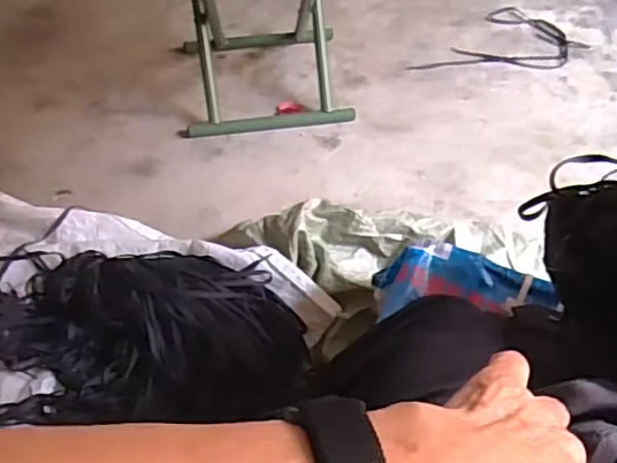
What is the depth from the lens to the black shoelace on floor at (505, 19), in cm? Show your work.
Edge pixels: (409, 68), (589, 46)
Real size parallel to the image plane ≈ 37.1 cm
Size in pixels = √((589 − 409)² + (68 − 46)²) = 181 px
Focal length ≈ 640 px
Distance from the camera = focal length × real size ÷ size in pixels = 640 × 37.1 ÷ 181 = 131.2 cm
